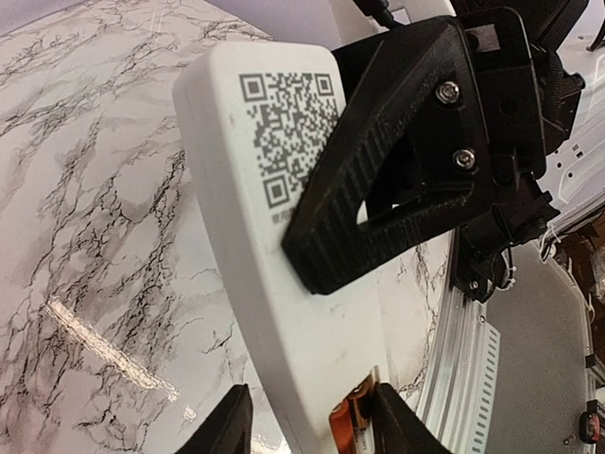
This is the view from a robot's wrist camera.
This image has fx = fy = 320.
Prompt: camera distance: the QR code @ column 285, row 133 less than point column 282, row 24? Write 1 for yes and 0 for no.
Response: 1

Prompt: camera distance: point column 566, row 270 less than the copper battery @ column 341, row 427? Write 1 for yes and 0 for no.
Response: 0

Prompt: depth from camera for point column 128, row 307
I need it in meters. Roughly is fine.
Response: Around 0.21 m.

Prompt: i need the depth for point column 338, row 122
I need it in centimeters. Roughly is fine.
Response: Point column 338, row 122 sits about 7 cm away.

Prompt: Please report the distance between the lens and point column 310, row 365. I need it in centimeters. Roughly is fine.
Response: It's roughly 7 cm from the lens.

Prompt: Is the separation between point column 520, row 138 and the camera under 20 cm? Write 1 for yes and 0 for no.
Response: 1

